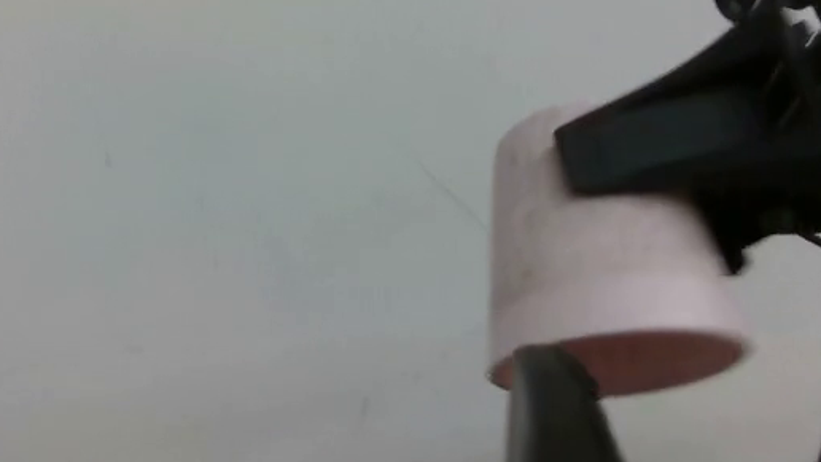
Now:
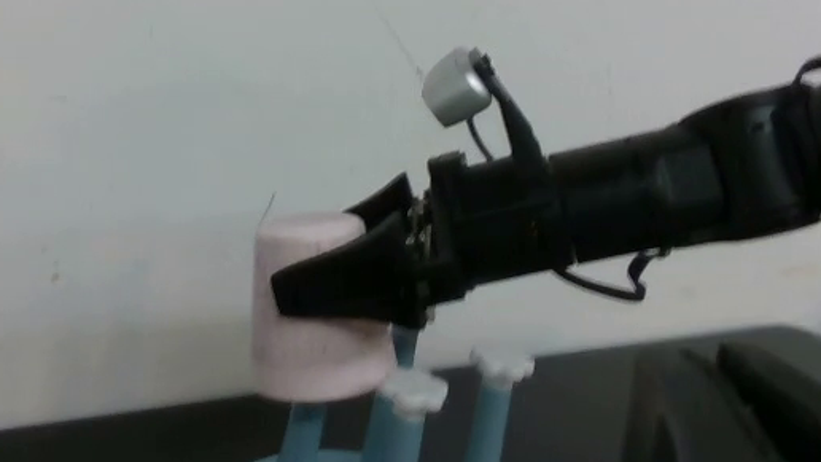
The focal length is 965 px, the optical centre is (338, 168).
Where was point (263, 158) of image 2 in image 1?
[339, 368]
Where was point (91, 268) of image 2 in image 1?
out of view
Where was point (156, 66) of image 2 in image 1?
[215, 297]
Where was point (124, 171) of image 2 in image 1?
[198, 410]
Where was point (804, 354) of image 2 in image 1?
out of view
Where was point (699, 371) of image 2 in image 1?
on the gripper
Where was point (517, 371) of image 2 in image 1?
out of view
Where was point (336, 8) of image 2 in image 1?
[388, 201]
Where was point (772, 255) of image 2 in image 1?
out of view
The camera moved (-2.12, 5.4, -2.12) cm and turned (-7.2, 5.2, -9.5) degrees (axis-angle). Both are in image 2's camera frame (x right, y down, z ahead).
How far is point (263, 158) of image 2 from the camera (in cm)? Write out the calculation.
Same point in image 1: (339, 368)
Lens distortion: small
Without the rotation = (339, 368) rotated by (7.2, -5.2, 9.5) degrees = (229, 236)
Parallax in y = 236 - 158 = 78 px
Pixels from centre = 236 - 168 = 68 px
Depth = (focal length * move down - pixels from centre * move ahead) / parallax = (965 * 5.4 - 68 * (-2.12)) / 78 = (5211 - (-144.16)) / 78 = 5355.16 / 78 = 68.7 cm
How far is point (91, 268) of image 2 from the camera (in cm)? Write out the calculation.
Same point in image 1: out of view, so can't triangulate
Depth by eye ~ 65.1 cm
